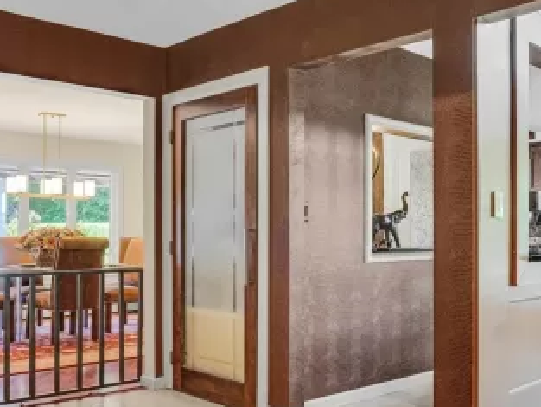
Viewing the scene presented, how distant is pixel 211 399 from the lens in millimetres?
4205

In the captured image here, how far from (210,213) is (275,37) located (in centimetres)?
123

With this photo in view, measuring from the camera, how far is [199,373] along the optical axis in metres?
4.34

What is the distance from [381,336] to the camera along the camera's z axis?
180 inches

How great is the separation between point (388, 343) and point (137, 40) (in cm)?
282

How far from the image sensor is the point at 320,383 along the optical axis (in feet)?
13.4

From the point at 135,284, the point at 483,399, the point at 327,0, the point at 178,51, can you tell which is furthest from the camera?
the point at 135,284

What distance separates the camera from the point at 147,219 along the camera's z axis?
4622mm

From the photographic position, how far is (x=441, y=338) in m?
3.02

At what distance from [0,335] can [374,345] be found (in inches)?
161

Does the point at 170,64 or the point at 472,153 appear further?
the point at 170,64

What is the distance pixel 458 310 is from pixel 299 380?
1278 millimetres

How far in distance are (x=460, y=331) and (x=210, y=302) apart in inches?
73.9

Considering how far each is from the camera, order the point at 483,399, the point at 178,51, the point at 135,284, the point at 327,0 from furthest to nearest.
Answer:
the point at 135,284 → the point at 178,51 → the point at 327,0 → the point at 483,399

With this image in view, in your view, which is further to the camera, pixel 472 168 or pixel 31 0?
pixel 31 0

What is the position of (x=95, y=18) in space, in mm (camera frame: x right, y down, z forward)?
(-1118, -1171, 4067)

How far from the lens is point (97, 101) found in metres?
6.81

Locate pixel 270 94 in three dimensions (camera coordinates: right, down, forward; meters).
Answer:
(-0.01, -0.66, 3.94)

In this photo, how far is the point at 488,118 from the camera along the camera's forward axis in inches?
119

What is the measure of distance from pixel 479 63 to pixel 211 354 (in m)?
2.51

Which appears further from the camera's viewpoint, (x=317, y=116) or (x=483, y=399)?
(x=317, y=116)

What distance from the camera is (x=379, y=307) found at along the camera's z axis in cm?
458

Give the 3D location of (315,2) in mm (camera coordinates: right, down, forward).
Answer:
(249, -1139, 3721)
